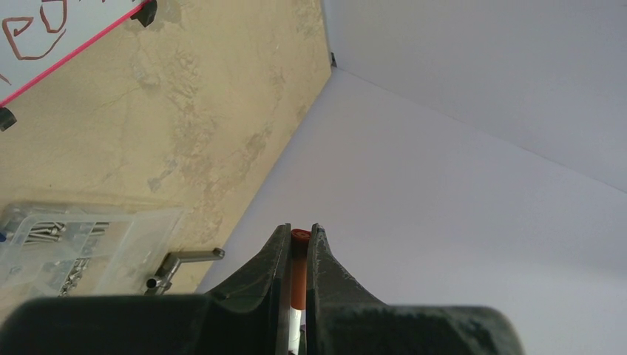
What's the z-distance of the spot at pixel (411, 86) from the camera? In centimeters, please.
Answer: 79.4 centimeters
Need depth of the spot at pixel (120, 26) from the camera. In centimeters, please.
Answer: 31.2 centimeters
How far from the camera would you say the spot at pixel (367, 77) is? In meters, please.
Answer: 0.865 meters
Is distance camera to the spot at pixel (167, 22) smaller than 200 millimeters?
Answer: No
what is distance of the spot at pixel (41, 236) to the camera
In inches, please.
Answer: 12.9 inches
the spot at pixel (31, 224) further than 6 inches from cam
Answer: Yes
